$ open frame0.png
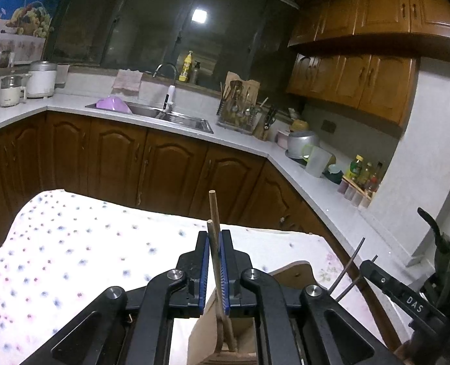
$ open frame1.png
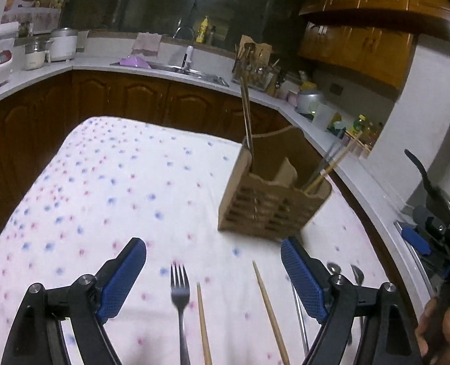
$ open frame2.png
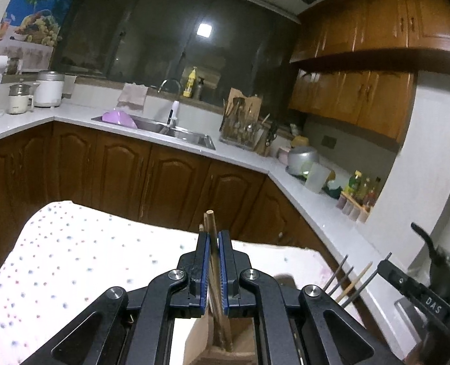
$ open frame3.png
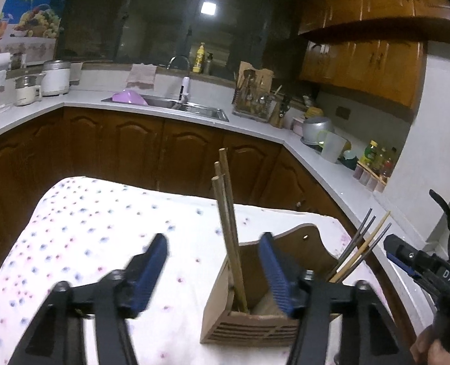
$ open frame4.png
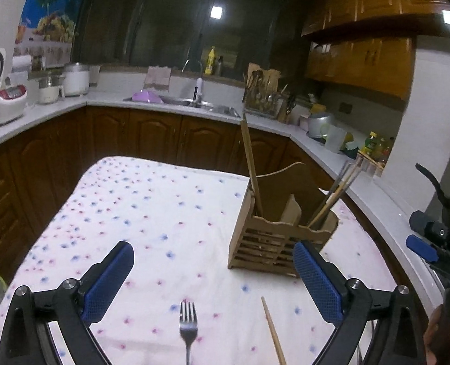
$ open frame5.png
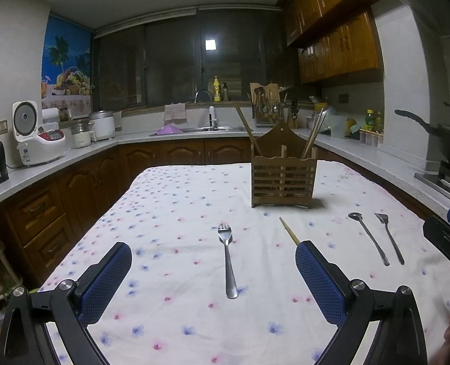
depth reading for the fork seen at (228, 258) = 29 centimetres.
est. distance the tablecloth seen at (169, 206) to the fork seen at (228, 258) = 22 centimetres.
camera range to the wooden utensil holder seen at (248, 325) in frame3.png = 16 centimetres.
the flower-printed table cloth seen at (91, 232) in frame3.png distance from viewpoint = 30 centimetres.
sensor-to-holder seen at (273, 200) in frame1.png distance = 29 centimetres.
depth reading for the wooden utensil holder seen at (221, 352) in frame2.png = 15 centimetres.
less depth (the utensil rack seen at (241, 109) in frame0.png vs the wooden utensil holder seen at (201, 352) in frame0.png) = The wooden utensil holder.
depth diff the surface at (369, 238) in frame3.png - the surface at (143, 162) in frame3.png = -97 centimetres.
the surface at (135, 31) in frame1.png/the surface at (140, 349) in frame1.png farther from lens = The surface at (135, 31) in frame1.png.
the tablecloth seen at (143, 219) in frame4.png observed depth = 36 centimetres.
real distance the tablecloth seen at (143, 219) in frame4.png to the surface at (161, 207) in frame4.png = 6 centimetres.
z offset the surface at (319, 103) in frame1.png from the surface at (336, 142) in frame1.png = 16 centimetres.
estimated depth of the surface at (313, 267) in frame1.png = 8 centimetres.
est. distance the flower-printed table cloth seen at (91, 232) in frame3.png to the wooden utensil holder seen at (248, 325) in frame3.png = 30 centimetres.
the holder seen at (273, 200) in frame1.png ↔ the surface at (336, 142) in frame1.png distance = 99 centimetres.
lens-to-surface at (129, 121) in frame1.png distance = 50 centimetres.
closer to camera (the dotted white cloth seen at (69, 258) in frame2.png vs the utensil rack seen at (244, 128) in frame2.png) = The dotted white cloth.
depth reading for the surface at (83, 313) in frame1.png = 5 centimetres.
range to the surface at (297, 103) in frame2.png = 154 centimetres.
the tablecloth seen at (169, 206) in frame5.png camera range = 45 centimetres.
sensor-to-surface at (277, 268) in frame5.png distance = 26 centimetres.
